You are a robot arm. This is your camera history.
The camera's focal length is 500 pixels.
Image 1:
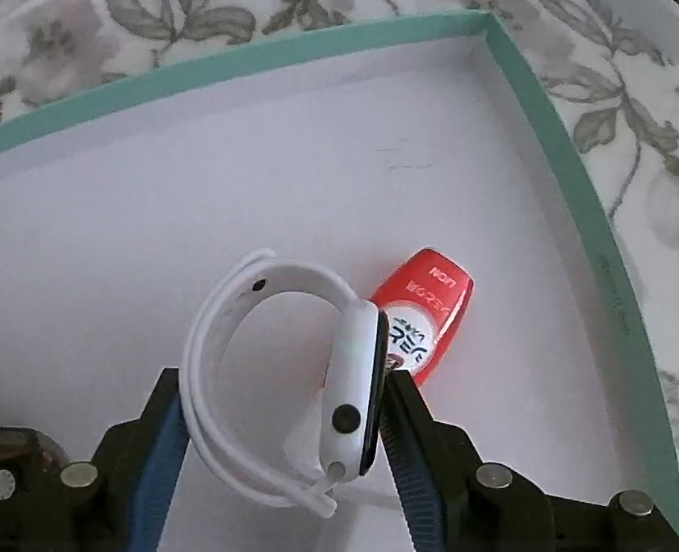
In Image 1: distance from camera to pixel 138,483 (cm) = 7.2
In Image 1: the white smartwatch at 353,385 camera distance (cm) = 9.9
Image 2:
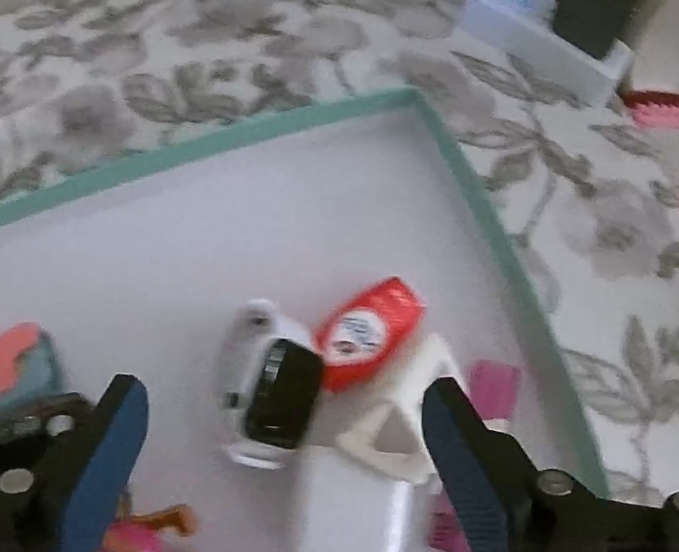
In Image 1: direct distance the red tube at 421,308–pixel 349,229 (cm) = 4.4
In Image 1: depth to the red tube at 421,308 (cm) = 14.5
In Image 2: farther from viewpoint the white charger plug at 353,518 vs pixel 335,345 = pixel 335,345
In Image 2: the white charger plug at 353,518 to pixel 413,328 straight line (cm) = 8.3
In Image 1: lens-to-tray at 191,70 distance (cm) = 16.4
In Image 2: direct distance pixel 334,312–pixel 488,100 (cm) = 16.5
